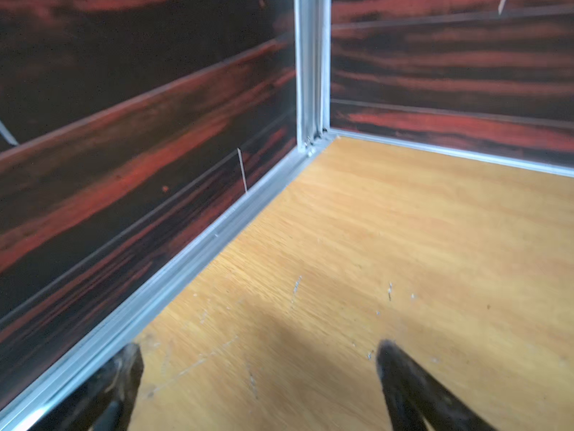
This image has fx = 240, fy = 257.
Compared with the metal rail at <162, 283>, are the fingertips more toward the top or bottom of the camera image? The fingertips are closer to the bottom edge than the metal rail at <162, 283>.
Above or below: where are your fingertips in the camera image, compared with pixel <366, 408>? The fingertips appear above pixel <366, 408> in the camera image.
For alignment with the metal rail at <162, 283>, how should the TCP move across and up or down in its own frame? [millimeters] In the gripper's own frame, pointing the fingers straight at the metal rail at <162, 283> calls for a shift of 112 mm left and 119 mm down.
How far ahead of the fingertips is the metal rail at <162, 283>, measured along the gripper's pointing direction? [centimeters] The gripper's remaining advance to be level with the metal rail at <162, 283> is 17.2 cm.
